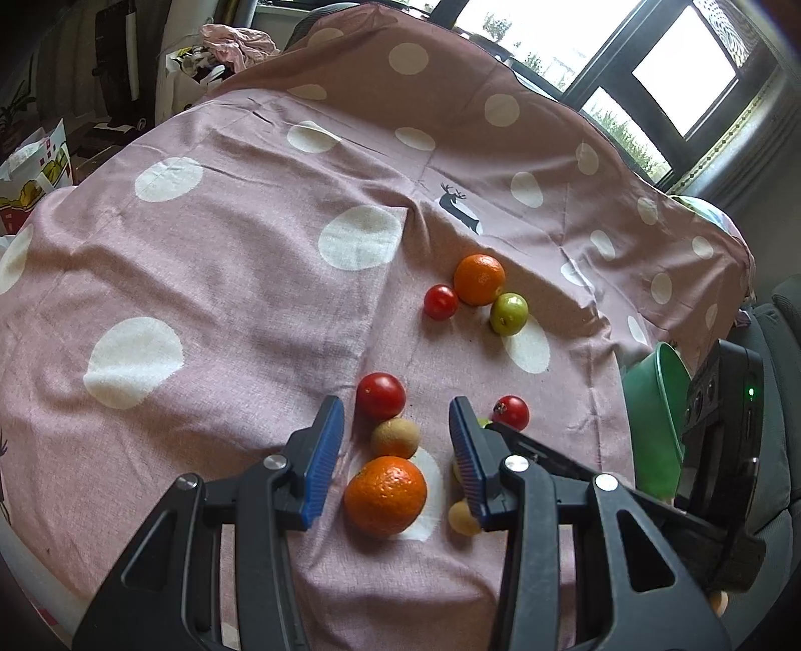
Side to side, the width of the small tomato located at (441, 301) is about 2.7 cm.
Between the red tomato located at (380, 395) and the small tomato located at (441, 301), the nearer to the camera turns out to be the red tomato.
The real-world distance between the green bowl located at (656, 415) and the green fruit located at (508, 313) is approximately 18.6 cm.
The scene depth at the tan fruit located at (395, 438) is 15.5 cm.
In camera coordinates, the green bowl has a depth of 20.9 cm.
